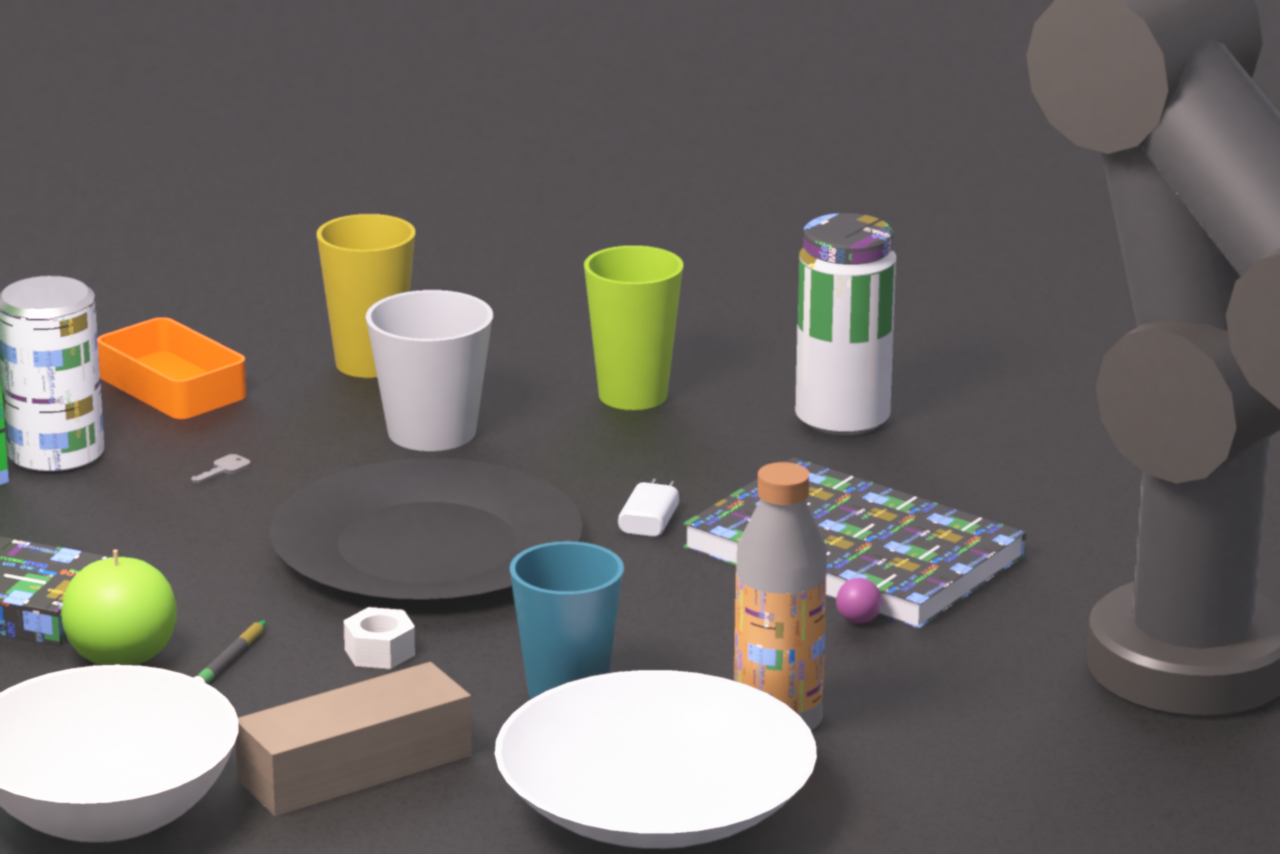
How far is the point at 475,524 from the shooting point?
2.439m

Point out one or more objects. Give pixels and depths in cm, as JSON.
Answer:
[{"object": "jar", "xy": [845, 324], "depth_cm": 253.4}, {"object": "ball", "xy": [859, 600], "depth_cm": 230.7}]

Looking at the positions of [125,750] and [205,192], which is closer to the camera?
[125,750]

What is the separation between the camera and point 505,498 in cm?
246.2

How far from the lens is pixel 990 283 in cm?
282.3

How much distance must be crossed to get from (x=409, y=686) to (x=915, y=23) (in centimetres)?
137.3

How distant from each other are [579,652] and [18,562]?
1.272ft

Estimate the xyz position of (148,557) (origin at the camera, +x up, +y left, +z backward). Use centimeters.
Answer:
(-8.5, 32.1, -240.3)

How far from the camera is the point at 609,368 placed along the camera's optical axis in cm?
260.2

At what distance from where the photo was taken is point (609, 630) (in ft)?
7.249

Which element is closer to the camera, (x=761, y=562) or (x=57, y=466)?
(x=761, y=562)

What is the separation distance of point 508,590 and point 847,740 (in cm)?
28.2

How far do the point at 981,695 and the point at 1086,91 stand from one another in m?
0.382

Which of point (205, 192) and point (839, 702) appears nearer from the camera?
point (839, 702)

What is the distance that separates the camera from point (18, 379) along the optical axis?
248.5 centimetres

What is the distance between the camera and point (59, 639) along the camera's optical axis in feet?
7.513

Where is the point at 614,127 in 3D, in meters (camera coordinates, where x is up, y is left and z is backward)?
(0.254, 0.022, -3.127)

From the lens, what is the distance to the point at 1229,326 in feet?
6.675
